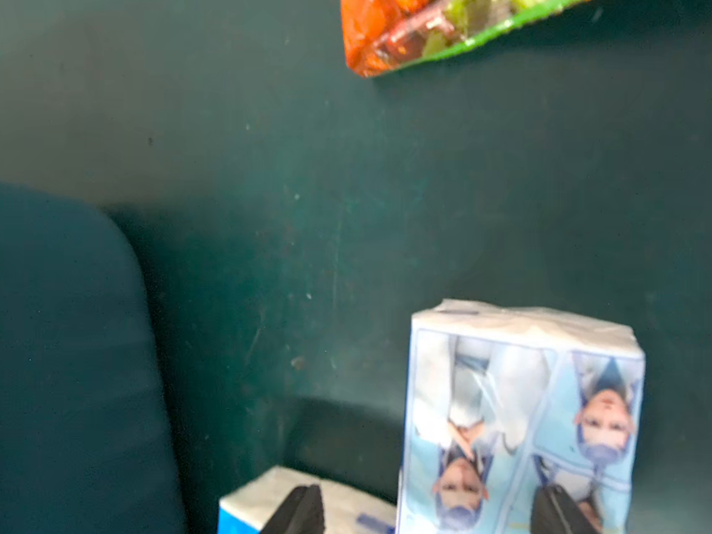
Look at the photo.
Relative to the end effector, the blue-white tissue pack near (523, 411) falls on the right.
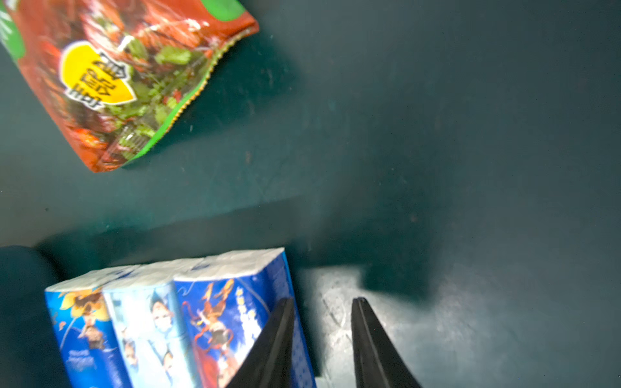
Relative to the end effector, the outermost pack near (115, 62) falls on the left.
